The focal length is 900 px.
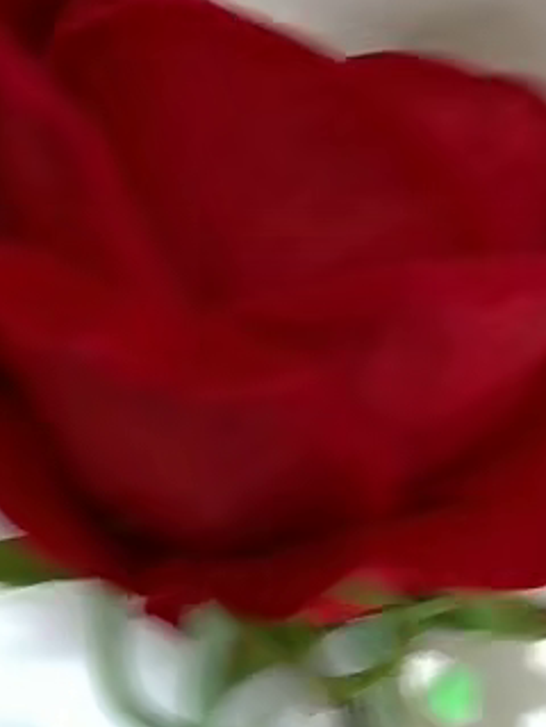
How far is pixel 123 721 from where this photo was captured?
0.199 metres

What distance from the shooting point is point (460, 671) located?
0.213 metres

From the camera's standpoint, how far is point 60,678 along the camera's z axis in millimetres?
190

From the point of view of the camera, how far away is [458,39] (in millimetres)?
180

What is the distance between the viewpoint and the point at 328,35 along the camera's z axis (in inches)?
7.14
